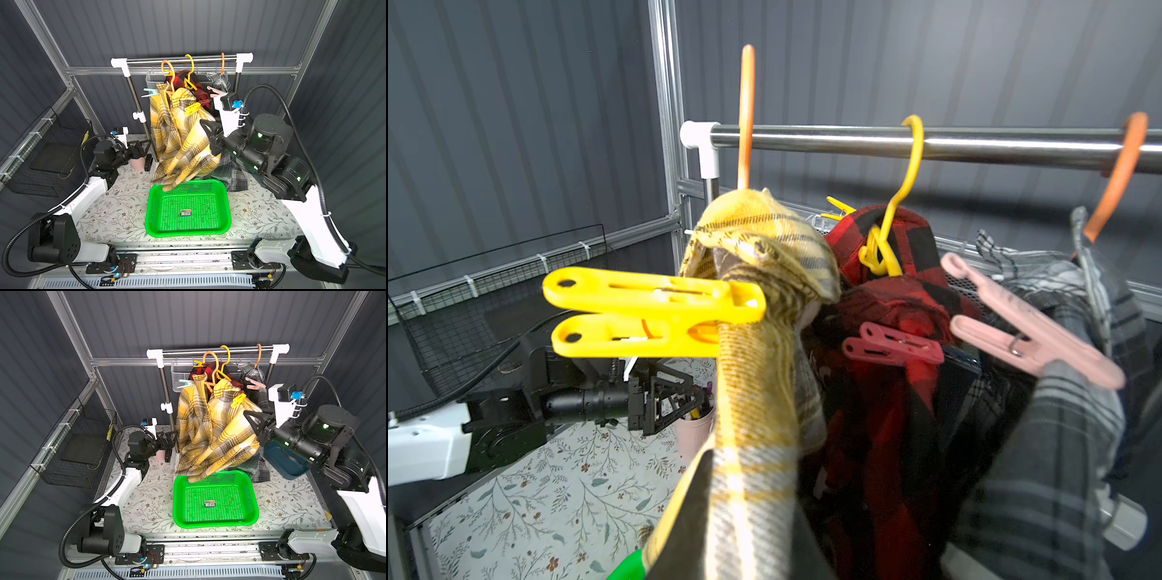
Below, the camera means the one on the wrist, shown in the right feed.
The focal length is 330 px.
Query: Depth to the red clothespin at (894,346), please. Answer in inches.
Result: about 7.9 in
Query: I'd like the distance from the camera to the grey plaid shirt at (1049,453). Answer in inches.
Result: about 5.3 in
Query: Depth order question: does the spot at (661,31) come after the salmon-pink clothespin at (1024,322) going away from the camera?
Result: yep
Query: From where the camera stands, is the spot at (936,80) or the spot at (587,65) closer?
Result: the spot at (936,80)
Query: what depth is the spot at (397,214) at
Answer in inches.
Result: about 18.0 in
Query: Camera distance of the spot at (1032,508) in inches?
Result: about 5.0 in
